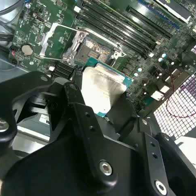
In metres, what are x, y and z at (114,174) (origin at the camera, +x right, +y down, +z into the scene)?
(0.006, 0.030, 0.063)

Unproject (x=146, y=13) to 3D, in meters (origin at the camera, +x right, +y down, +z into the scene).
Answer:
(0.079, -0.138, 0.266)

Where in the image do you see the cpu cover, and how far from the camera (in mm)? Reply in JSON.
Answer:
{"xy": [75, 45], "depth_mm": 287}

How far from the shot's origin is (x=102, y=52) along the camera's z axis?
30.1cm

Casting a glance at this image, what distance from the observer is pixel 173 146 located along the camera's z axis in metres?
0.110

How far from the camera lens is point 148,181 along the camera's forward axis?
0.223 feet

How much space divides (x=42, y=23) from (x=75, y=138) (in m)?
0.259

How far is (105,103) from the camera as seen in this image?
5.82 inches

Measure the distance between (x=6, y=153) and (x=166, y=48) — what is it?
313 mm

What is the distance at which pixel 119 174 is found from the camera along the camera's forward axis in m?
0.070

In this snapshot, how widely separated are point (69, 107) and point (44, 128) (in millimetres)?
168

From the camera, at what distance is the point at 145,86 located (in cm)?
34.7

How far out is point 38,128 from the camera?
23.0 centimetres

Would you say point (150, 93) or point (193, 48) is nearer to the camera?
point (193, 48)

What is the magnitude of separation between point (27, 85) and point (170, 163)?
0.322 ft

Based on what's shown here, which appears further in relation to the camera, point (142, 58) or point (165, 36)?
point (142, 58)

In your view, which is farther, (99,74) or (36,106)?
(99,74)

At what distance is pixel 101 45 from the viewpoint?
0.294 m
